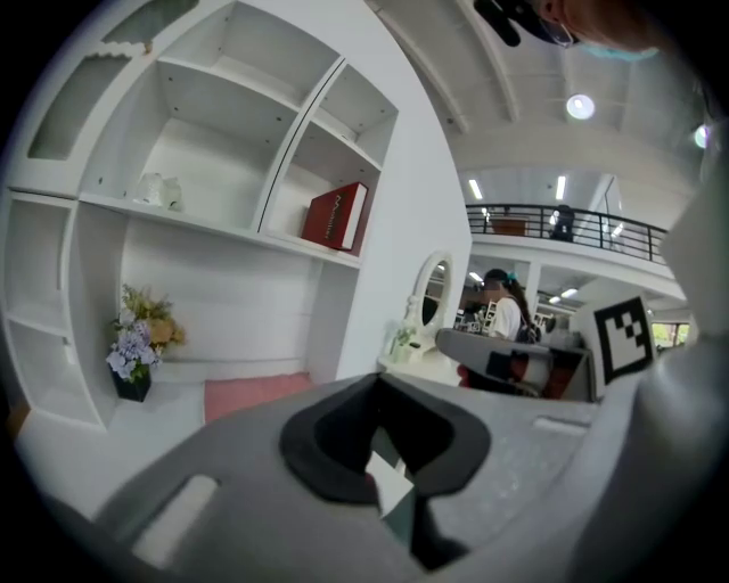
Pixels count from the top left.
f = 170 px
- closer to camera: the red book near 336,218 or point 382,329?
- The red book near 336,218
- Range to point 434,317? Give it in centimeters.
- 166.4 cm
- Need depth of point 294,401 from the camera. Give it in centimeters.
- 6.8 cm
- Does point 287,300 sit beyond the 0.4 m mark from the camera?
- Yes
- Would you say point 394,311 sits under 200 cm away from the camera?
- Yes
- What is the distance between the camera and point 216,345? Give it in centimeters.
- 45.5 cm
